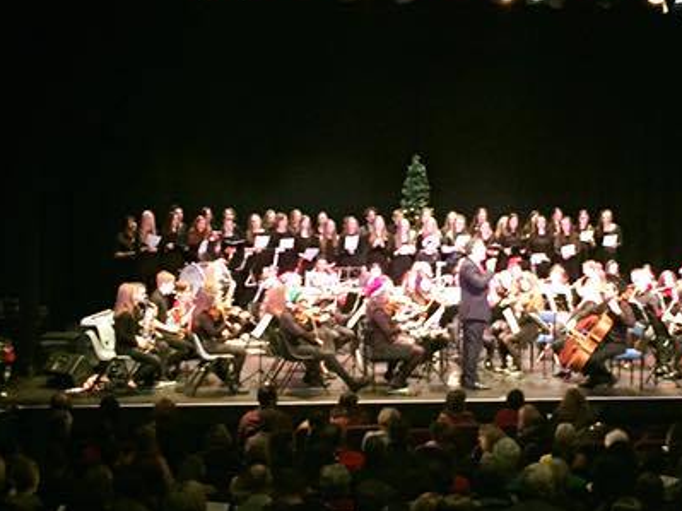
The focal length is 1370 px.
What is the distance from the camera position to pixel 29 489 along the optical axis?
7.15 metres

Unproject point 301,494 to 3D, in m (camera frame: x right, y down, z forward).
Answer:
(-0.19, 1.16, 6.61)

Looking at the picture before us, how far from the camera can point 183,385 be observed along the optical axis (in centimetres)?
1406

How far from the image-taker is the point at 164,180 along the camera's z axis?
2007 cm

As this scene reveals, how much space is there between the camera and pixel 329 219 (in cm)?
1941

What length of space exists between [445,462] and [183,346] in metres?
6.21

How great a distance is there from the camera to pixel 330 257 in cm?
1871

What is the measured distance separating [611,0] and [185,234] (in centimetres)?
658

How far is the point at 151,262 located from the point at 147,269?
101 mm

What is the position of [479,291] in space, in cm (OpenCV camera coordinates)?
(135, 35, 1326)

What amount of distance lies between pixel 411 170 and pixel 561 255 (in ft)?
9.45

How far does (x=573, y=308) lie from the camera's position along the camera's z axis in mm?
14735

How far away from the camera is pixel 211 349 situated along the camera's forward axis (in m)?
13.2

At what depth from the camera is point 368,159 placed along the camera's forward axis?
67.9 feet

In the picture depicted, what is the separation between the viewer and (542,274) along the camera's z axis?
61.9 feet

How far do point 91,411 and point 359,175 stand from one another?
972cm

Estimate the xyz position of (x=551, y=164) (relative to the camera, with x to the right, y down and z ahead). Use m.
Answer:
(3.22, -1.39, 20.88)

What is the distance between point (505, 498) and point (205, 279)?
7393 mm
